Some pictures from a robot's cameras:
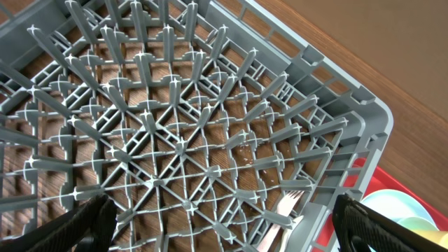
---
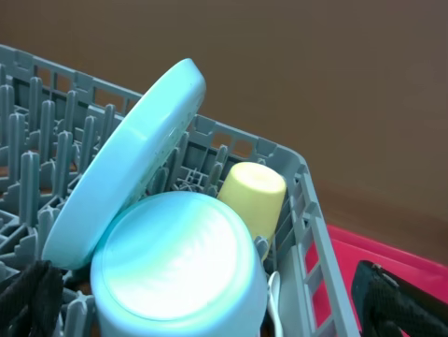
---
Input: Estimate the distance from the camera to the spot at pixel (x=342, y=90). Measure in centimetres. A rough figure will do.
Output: About 56 cm.
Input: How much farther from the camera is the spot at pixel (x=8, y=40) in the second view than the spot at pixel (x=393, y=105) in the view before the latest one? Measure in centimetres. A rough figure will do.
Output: 8 cm.
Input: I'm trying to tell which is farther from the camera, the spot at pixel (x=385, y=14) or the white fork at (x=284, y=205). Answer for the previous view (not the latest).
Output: The spot at pixel (x=385, y=14).
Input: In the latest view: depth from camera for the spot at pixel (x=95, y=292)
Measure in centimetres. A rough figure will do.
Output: About 16 cm.
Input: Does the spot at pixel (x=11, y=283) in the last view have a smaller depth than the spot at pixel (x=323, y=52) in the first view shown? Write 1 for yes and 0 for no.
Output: 1
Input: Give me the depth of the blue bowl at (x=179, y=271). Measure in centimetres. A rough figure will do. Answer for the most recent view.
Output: About 17 cm.
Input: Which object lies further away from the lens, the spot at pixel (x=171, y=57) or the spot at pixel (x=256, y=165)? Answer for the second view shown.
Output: The spot at pixel (x=171, y=57).
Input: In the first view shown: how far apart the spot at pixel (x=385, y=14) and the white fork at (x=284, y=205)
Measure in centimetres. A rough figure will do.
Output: About 51 cm.
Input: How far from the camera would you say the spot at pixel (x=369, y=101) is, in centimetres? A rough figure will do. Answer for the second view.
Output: About 57 cm.
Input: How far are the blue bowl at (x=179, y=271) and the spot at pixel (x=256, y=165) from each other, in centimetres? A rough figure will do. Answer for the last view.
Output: About 17 cm.
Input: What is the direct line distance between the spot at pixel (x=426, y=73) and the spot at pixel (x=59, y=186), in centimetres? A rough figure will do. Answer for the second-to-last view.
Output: About 73 cm.
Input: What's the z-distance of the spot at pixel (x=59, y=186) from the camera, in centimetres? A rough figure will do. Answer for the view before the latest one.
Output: About 30 cm.
